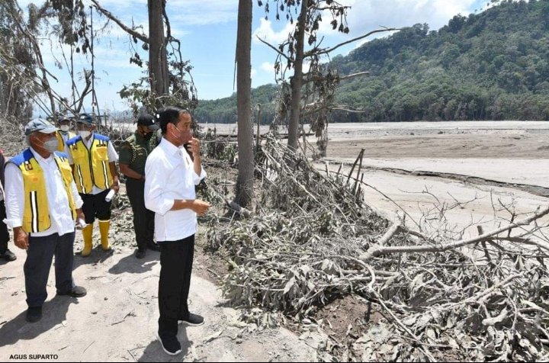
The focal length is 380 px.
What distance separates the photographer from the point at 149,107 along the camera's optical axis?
7.85 meters

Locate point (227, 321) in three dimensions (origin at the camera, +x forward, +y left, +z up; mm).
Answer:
(3260, 402, -1198)

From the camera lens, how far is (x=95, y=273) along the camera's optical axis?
427 cm

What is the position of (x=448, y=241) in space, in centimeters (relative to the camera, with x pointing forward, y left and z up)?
(423, -194, -67)

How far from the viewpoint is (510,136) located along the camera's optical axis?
94.1ft

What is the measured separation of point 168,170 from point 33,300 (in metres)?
1.85

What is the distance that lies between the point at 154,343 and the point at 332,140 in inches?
1264

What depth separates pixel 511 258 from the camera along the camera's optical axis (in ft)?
12.9

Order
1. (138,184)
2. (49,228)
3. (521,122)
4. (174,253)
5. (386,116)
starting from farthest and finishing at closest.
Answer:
1. (386,116)
2. (521,122)
3. (138,184)
4. (49,228)
5. (174,253)

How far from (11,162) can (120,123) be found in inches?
273

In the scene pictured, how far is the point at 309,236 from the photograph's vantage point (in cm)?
480

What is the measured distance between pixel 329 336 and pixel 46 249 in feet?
8.19

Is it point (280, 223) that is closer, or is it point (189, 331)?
point (189, 331)

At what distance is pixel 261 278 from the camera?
3598mm

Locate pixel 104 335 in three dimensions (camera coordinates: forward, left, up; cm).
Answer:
(307, 137, -124)

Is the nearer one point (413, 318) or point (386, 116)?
point (413, 318)

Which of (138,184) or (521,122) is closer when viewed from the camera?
(138,184)

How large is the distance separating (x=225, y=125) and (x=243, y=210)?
5387cm

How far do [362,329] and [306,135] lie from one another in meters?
7.19

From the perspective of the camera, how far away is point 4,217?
4.60 metres

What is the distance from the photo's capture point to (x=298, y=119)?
9039mm

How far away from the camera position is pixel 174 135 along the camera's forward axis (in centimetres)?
271

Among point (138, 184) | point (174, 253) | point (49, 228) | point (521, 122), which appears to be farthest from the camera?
point (521, 122)
